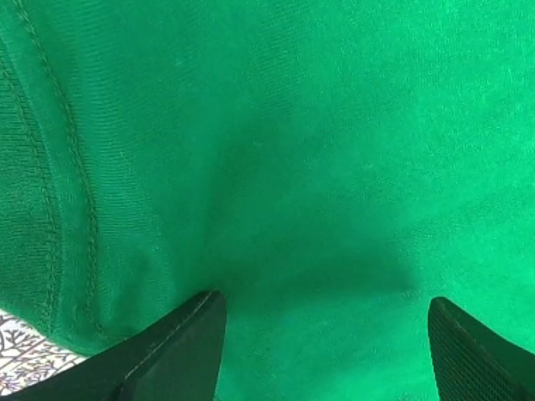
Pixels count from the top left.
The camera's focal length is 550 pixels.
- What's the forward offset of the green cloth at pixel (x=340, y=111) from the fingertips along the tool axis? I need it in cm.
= 2.0
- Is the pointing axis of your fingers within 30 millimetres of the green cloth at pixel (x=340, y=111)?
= No.
